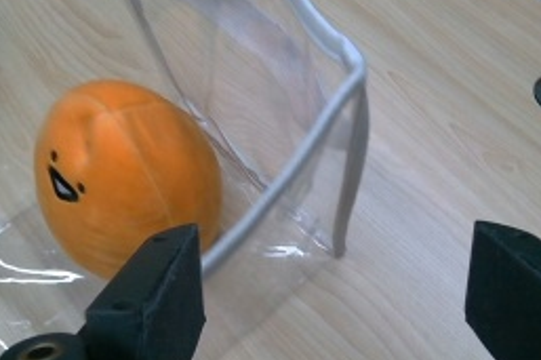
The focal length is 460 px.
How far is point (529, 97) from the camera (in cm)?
41.3
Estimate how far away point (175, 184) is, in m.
0.260
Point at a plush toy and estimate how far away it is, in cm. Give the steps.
Position in the image: (127, 163)
Endpoints: (39, 198), (208, 146)
Span in the image = sqrt((208 - 39)^2 + (198 - 146)^2) = 177 px
Real span: about 10.3 cm
Depth = focal length * real span / span in the image = 460 * 10.3 / 177 = 26.8 cm
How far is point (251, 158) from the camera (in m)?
0.389
